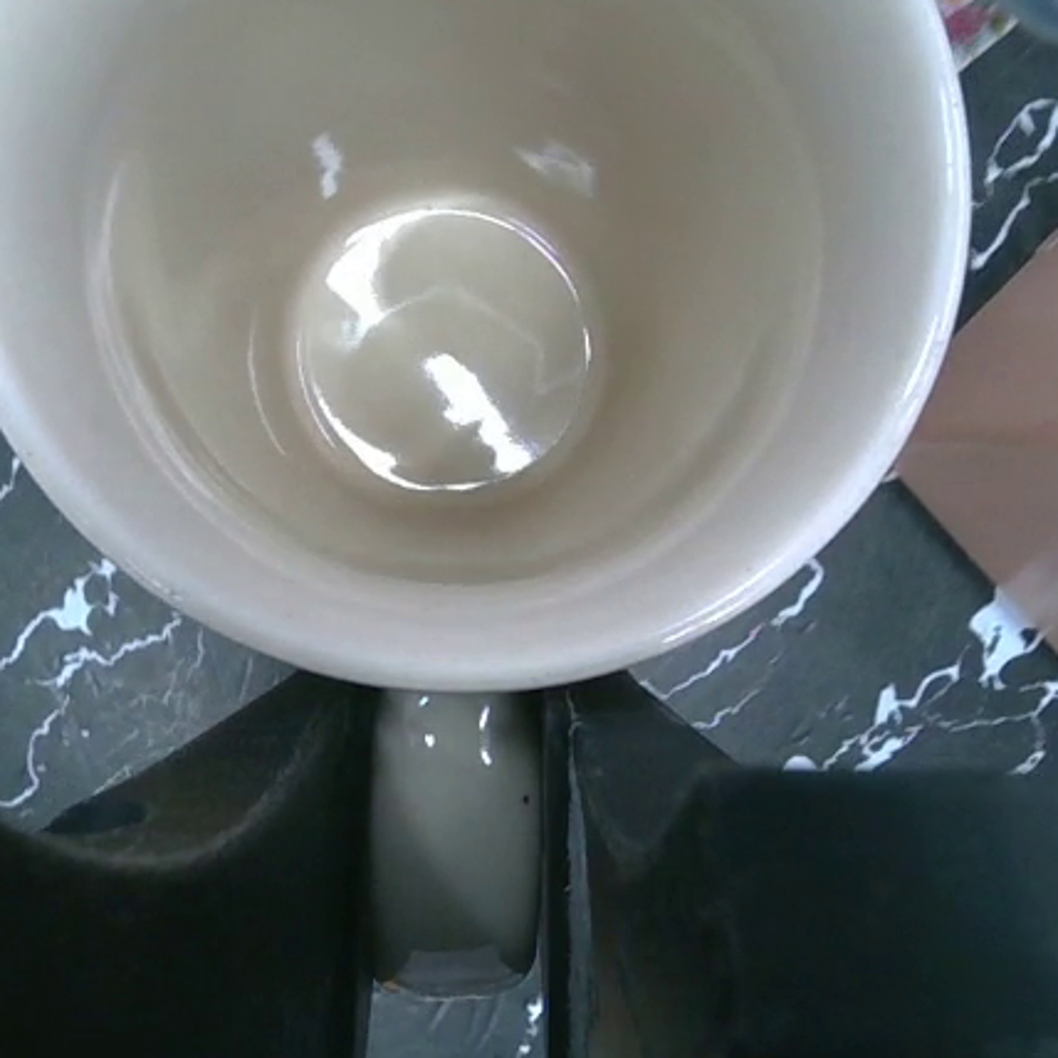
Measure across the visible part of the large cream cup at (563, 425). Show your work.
Actual span ≈ 7.7 cm
Endpoints: (3, 425), (908, 425)
Span in the image = 908 − 3 = 905 px
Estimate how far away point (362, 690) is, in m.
0.11
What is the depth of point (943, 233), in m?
0.10
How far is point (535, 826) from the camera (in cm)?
11.2
